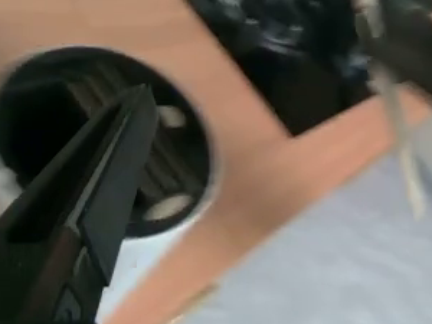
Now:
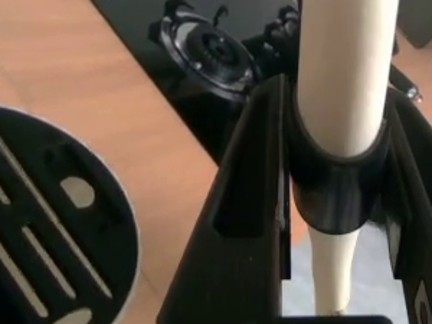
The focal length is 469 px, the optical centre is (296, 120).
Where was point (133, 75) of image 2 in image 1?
[195, 30]
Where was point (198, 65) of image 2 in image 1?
[250, 21]
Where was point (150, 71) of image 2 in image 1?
[211, 26]
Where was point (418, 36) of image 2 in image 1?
out of view
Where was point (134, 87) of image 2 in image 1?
[196, 40]
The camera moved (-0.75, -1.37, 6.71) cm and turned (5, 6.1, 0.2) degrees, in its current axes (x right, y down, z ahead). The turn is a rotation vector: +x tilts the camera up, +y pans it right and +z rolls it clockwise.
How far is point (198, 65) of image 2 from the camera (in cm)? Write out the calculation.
Same point in image 1: (250, 21)
Lens distortion: small
Without the rotation = (250, 21) rotated by (-5, -6.1, -0.2) degrees = (200, 62)
Disparity in y = 62 - 65 = -3 px, too small to triangulate
Depth ≈ 73.3 cm
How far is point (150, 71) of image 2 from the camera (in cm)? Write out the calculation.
Same point in image 1: (211, 26)
Lens distortion: small
Without the rotation = (211, 26) rotated by (-5, -6.1, -0.2) degrees = (159, 67)
Disparity in x = 159 - 150 = 9 px, too small to triangulate
Depth ≈ 65.8 cm
